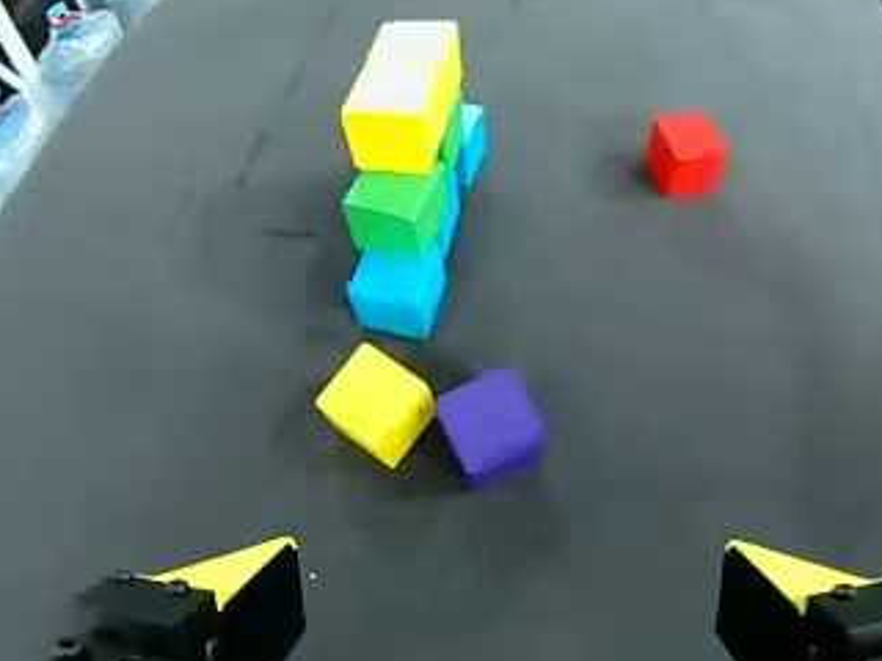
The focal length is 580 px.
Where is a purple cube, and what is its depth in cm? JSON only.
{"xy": [491, 420], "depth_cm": 20.0}
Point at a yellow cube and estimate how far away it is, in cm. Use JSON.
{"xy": [376, 400], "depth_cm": 20.3}
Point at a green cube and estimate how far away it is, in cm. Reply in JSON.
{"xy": [392, 213], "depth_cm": 20.4}
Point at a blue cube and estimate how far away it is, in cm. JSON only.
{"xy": [392, 296], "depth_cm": 22.2}
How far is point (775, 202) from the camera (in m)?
0.282
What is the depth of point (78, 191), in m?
0.294
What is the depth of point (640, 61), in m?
0.334
